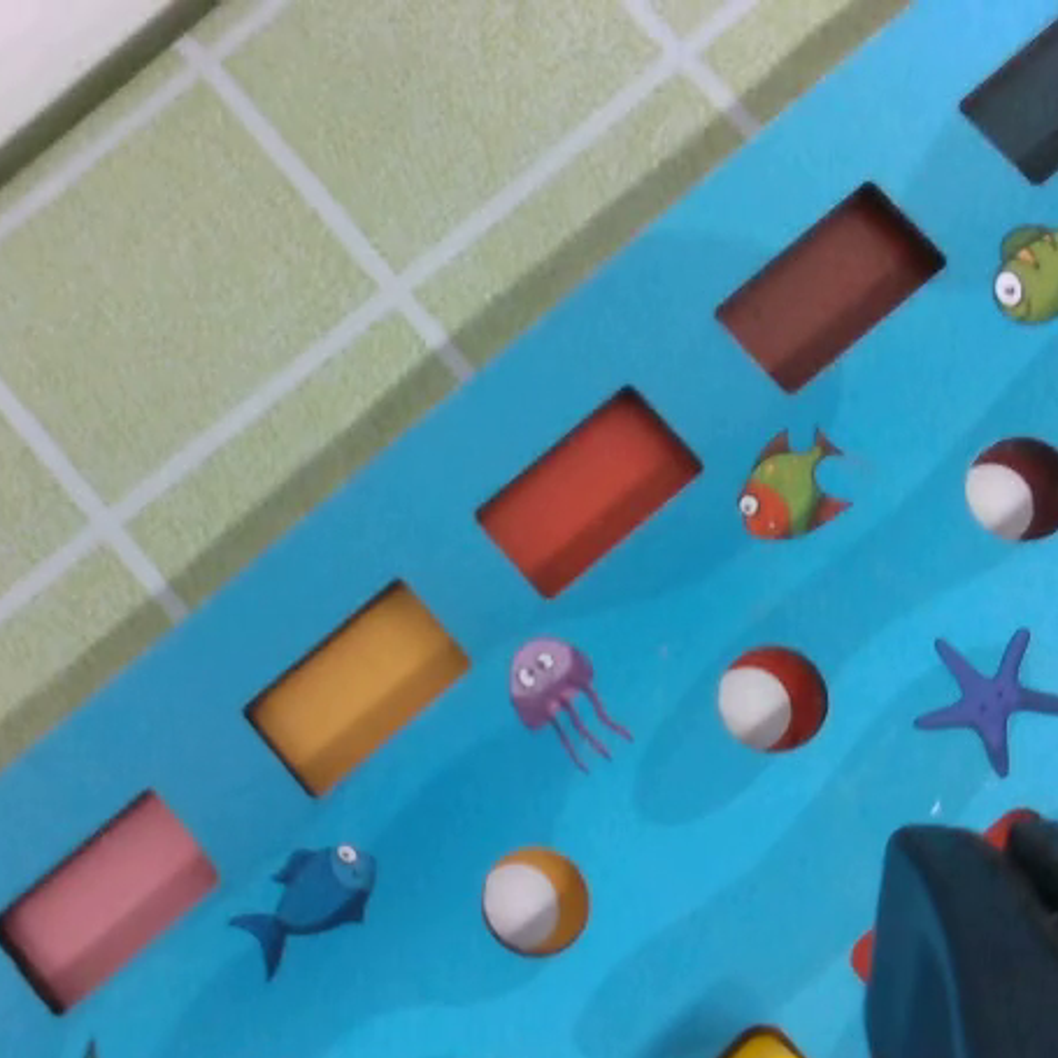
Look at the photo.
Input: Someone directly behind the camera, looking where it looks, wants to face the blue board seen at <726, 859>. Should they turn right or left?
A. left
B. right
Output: B.
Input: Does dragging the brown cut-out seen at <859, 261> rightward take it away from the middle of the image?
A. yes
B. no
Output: A.
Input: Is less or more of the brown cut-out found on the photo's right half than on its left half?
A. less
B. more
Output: B.
